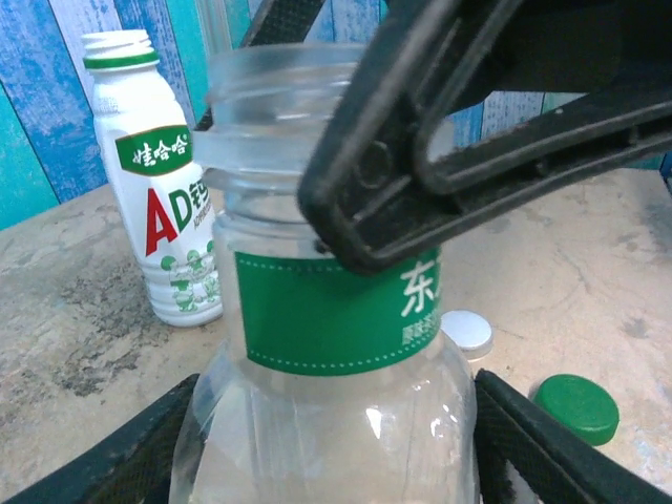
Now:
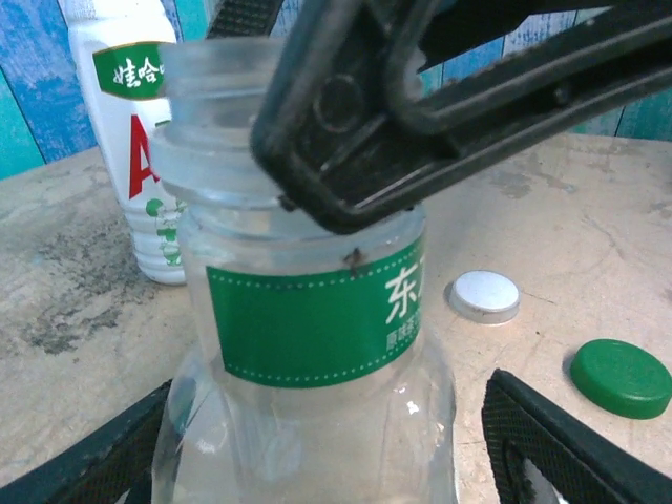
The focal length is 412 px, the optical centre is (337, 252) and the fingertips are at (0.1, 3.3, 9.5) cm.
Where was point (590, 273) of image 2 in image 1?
[559, 308]
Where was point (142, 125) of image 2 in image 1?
[157, 196]
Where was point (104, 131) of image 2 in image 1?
[125, 203]
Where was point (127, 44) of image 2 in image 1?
[144, 131]
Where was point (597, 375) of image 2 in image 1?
[555, 408]
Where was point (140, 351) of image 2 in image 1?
[159, 392]
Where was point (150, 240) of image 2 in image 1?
[164, 290]
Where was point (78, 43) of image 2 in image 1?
[102, 131]
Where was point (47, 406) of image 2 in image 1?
[81, 445]
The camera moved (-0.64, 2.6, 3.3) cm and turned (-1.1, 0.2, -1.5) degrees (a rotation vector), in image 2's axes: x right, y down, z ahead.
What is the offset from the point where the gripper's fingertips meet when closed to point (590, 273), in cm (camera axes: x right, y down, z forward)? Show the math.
Same point in image 1: (559, 308)
Lens distortion: small
Without the rotation = (559, 308) rotated by (1.1, -0.2, 1.5) degrees = (555, 306)
Parallax in x = 555 - 590 = -35 px
Pixels from centre = 555 - 337 = 218 px
Depth = (focal length × move right - pixels from centre × move ahead) / parallax = (412 × (-0.64) - 218 × 3.3) / (-35) = (-263.68 - 719.4) / (-35) = -983.08 / (-35) = 28.1 cm
Right of the camera ≈ 17.5 cm
Down from the camera ≈ 1.5 cm
Offset = (right, down, depth) - fingertips = (17.5, 1.5, 28.1) - (0.1, 3.3, 9.5) = (17.4, -1.8, 18.6) cm
Between the fingers? no
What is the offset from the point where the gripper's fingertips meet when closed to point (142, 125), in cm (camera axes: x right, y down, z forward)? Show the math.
Same point in image 1: (157, 196)
Lens distortion: small
Without the rotation = (157, 196) rotated by (1.1, -0.2, 1.5) degrees = (156, 183)
Parallax in y = 183 - 125 = 58 px
Pixels from centre = 183 - 252 = -69 px
Depth = (focal length × move down - pixels from centre × move ahead) / parallax = (412 × 2.6 - (-69) × 3.3) / 58 = (1071.2 - (-227.7)) / 58 = 1298.9 / 58 = 22.4 cm
Right of the camera ≈ -10.8 cm
Down from the camera ≈ -7.0 cm
Offset = (right, down, depth) - fingertips = (-10.8, -7.0, 22.4) - (0.1, 3.3, 9.5) = (-10.9, -10.3, 12.9) cm
Between the fingers? no
